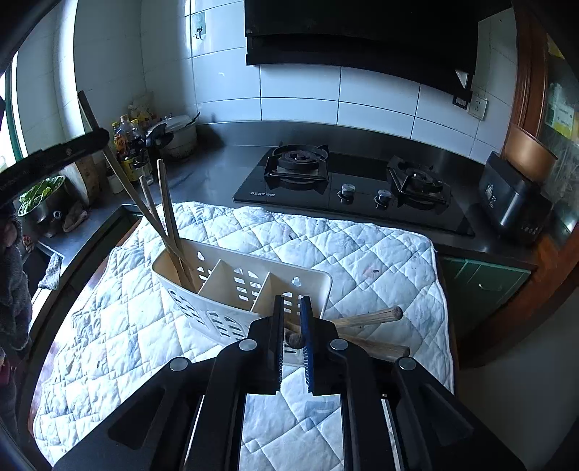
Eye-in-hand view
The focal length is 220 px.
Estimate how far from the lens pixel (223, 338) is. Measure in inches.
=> 10.7 inches from the camera.
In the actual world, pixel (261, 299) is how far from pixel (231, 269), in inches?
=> Roughly 2.3 inches in a straight line.
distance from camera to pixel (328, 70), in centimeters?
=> I'd estimate 66.0 centimeters.
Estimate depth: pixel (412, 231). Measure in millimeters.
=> 523 millimeters or so.
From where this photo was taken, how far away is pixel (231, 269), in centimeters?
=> Its depth is about 25.8 centimeters.
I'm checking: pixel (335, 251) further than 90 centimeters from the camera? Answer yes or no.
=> no
